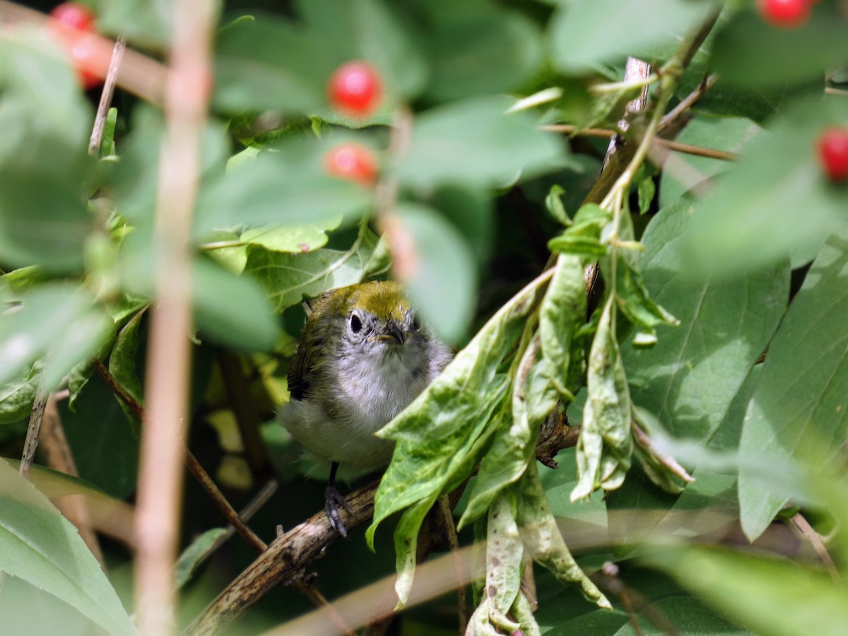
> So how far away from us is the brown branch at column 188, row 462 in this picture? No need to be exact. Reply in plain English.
Measured from the camera, the brown branch at column 188, row 462 is 10 in away.
